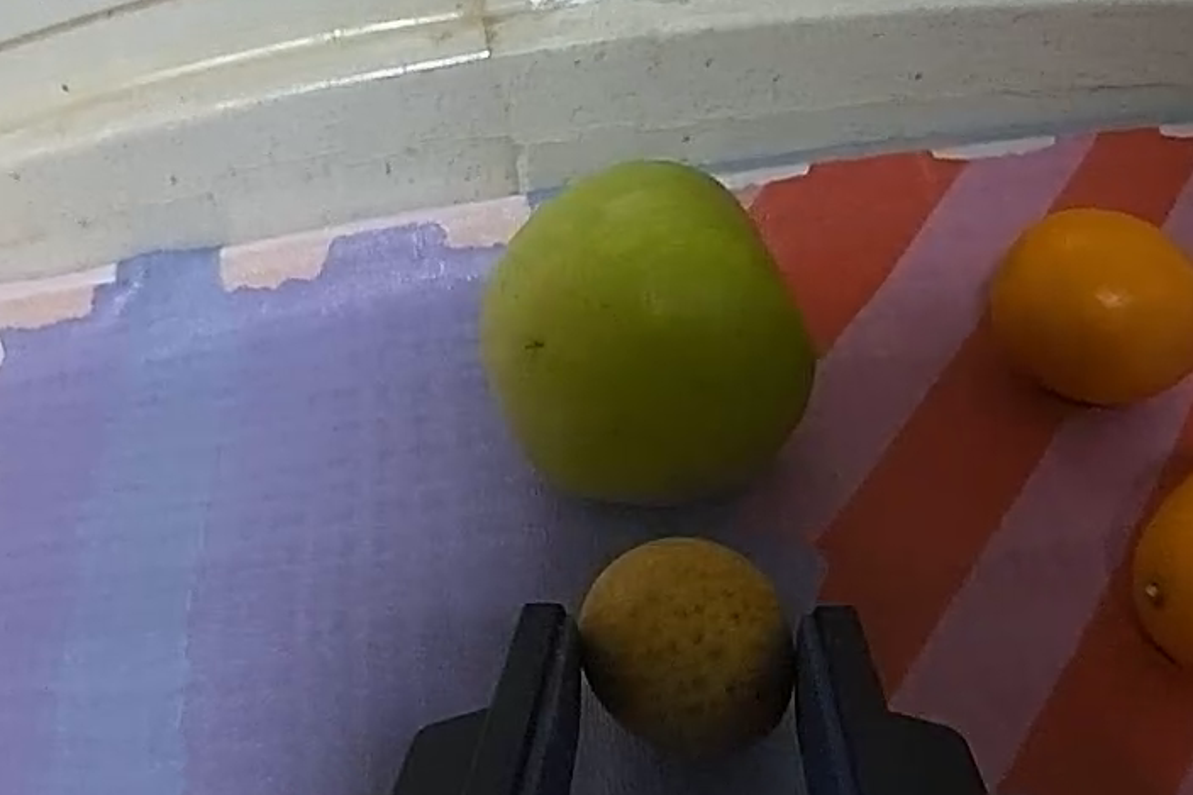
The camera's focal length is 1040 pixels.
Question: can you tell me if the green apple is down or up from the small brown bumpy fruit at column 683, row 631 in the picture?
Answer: up

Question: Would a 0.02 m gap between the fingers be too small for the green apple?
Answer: yes

